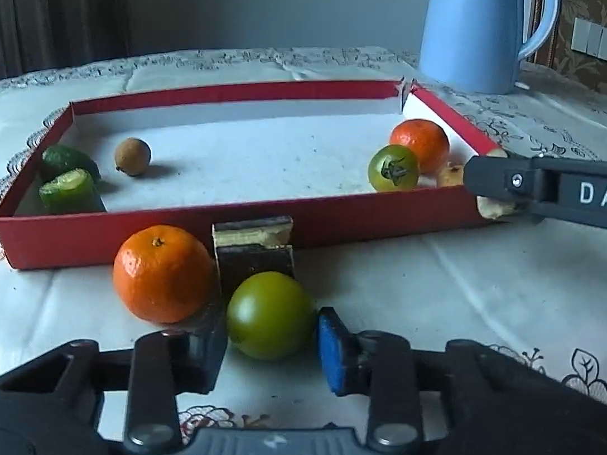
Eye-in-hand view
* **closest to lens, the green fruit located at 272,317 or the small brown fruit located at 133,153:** green fruit
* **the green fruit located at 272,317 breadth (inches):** 1.2
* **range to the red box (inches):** 12.9
